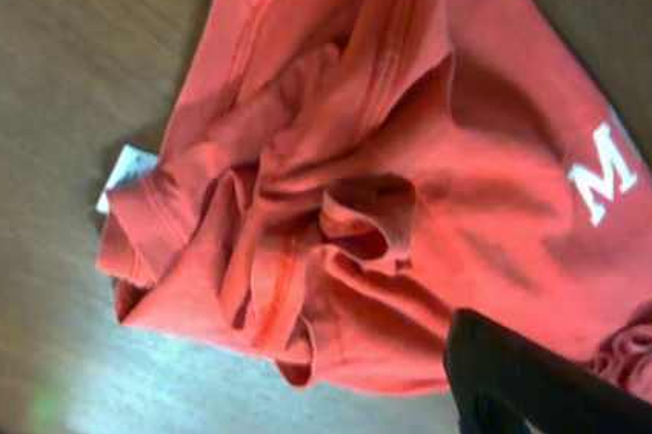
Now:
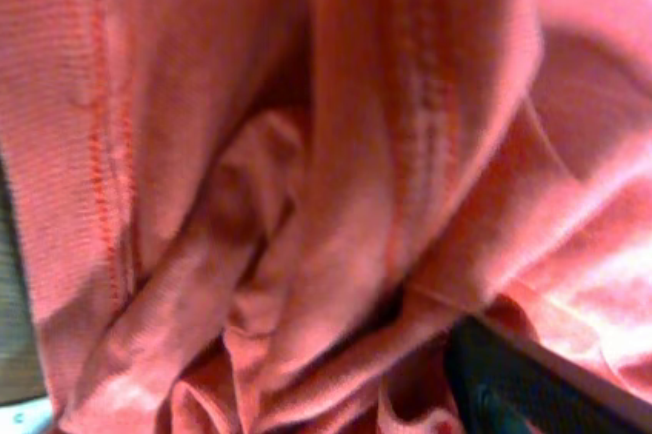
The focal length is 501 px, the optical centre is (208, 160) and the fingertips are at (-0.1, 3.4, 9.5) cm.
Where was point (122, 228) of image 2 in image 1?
[236, 75]
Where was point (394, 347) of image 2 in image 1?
[342, 170]
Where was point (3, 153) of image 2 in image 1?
[210, 14]
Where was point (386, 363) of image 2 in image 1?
[336, 178]
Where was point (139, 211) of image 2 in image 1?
[247, 71]
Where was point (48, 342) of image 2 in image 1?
[176, 119]
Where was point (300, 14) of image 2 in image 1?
[359, 6]
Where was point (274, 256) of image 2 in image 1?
[302, 115]
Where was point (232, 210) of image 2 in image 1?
[291, 87]
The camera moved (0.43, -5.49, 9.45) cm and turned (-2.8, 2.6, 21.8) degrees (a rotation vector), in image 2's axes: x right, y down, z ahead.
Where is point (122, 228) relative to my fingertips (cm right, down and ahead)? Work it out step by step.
Match in image 1: (236, 75)
Lens distortion: small
With the camera's turn undone = (236, 75) rotated by (2.8, -2.6, -21.8) degrees = (175, 50)
Shift in y = 50 - 228 = -178 px
Pixels from centre = 50 - 160 = -110 px
Depth = (focal length · move down - pixels from centre · move ahead) / shift = (501 · (-5.49) - (-110) · 9.45) / (-178) = (-2750.49 - (-1039.5)) / (-178) = -1710.99 / (-178) = 9.6 cm
Right of the camera = (x - centre x) · depth / focal length = (122 - 208) · 9.6 / 501 = -1.6 cm
Down from the camera = (y - centre y) · depth / focal length = (228 - 160) · 9.6 / 501 = 1.3 cm
Offset = (right, down, depth) - fingertips = (-1.6, 1.3, 9.6) - (-0.1, 3.4, 9.5) = (-1.5, -2.1, 0.1) cm
Between the fingers? no
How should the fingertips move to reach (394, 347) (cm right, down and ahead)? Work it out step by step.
Match in image 1: (342, 170)
Lens distortion: small
With the camera's turn undone = (342, 170) rotated by (2.8, -2.6, -21.8) degrees = (308, 100)
Shift in y = 100 - 347 = -247 px
Pixels from centre = 100 - 160 = -60 px
Depth = (focal length · move down - pixels from centre · move ahead) / shift = (501 · (-5.49) - (-60) · 9.45) / (-247) = (-2750.49 - (-567)) / (-247) = -2183.49 / (-247) = 8.8 cm
Right of the camera = (x - centre x) · depth / focal length = (394 - 208) · 8.8 / 501 = 3.3 cm
Down from the camera = (y - centre y) · depth / focal length = (347 - 160) · 8.8 / 501 = 3.3 cm
Offset = (right, down, depth) - fingertips = (3.3, 3.3, 8.8) - (-0.1, 3.4, 9.5) = (3.4, -0.1, -0.7) cm
Between the fingers? maybe
